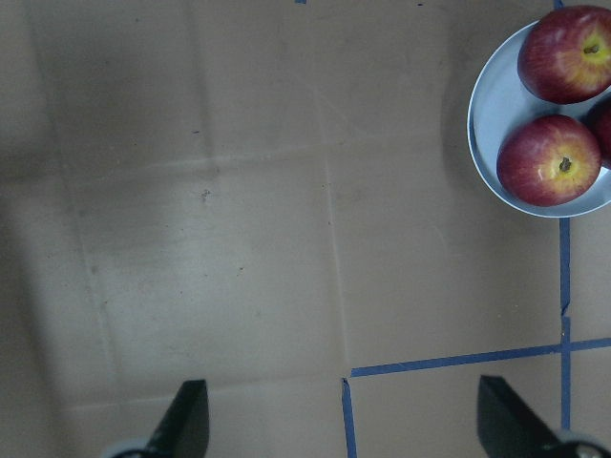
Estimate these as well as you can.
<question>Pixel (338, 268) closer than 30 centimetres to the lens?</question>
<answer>No.</answer>
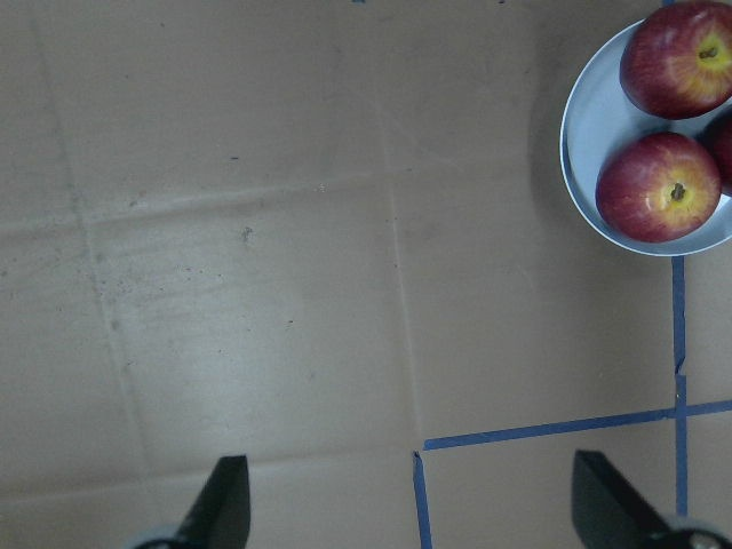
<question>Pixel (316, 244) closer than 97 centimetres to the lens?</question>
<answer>Yes.</answer>
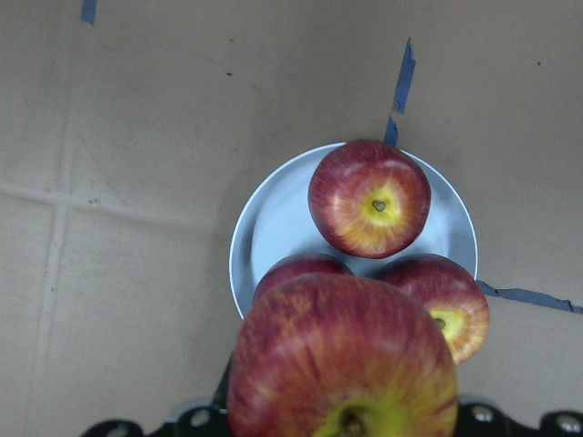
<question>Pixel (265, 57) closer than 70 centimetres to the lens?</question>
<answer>Yes.</answer>
